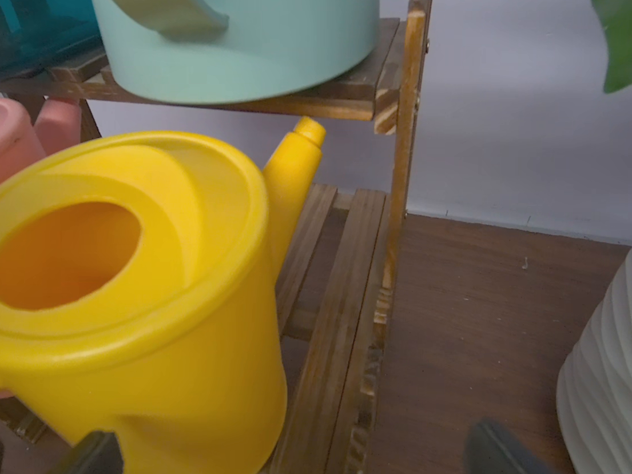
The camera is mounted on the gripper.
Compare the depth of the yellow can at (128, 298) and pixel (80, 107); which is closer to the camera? yellow can at (128, 298)
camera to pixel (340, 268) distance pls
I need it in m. 0.250
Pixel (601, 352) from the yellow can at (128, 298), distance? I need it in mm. 292
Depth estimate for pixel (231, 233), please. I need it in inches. 4.3
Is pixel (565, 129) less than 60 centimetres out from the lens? yes
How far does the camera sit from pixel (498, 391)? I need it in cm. 36.0
